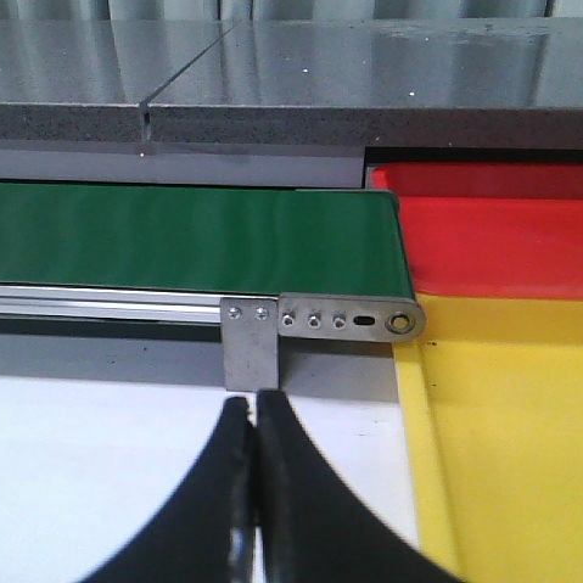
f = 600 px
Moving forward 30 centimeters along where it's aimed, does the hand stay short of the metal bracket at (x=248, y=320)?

nope

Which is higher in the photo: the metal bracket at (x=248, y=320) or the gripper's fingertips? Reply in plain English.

The metal bracket at (x=248, y=320) is higher in the photo.

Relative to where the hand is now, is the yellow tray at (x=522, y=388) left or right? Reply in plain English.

Right for the yellow tray.

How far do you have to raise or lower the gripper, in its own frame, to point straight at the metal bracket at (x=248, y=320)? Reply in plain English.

It's 7.4 centimeters down.

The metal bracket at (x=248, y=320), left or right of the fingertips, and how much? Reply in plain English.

0.5 centimeters to the left, roughly.

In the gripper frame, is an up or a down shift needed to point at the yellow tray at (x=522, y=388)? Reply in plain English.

Shift down.

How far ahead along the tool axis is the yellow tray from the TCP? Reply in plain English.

About 22.0 centimeters.

